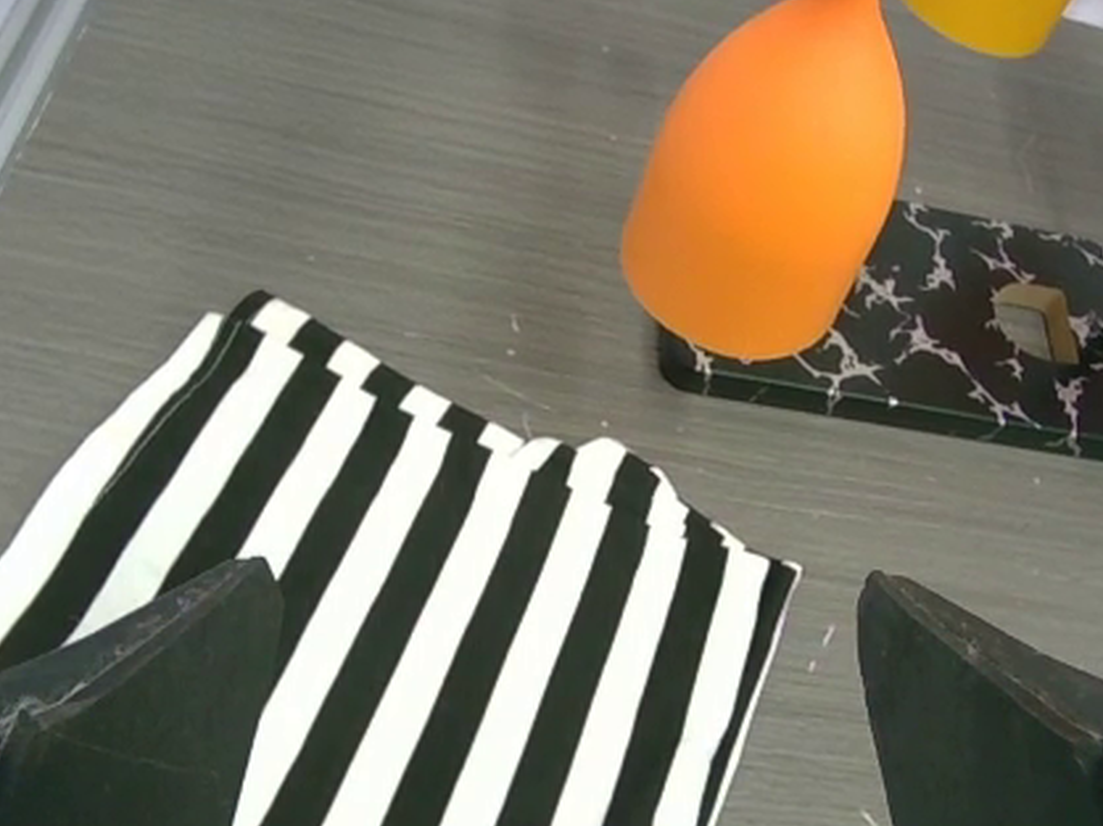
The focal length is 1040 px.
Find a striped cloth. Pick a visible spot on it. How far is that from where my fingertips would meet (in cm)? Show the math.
Where the fingertips would meet: pixel (565, 587), depth ≈ 14.9 cm
Striped cloth: pixel (531, 647), depth ≈ 41.1 cm
Ahead = object depth − fingertip depth = 41.1 − 14.9 = 26.2 cm
Right of the fingertips ≈ -1.7 cm
Down from the fingertips ≈ 5.4 cm
Total distance = √(ahead² + right² + down²) = √(26.2² + (-1.7)² + 5.4²) = 26.8 cm
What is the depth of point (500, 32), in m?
0.591
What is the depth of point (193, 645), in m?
0.117
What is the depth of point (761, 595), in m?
0.438
